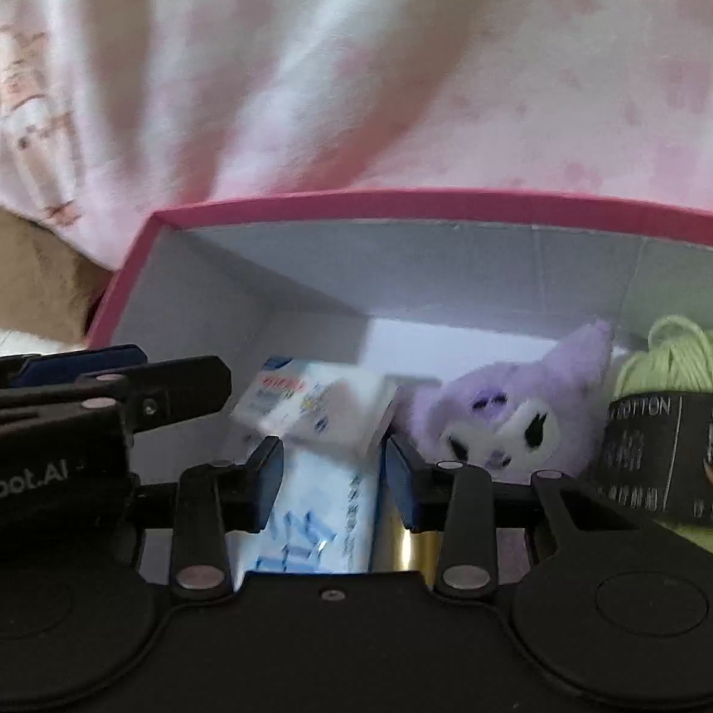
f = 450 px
Leave the leftmost of the two items and take the other. Which one gets taken, the fuzzy purple plush toy or the crinkly white tissue pack? -> The fuzzy purple plush toy
When pixel columns are numbered from the left, which object has the smaller column index, the crinkly white tissue pack or the fuzzy purple plush toy? -> The crinkly white tissue pack
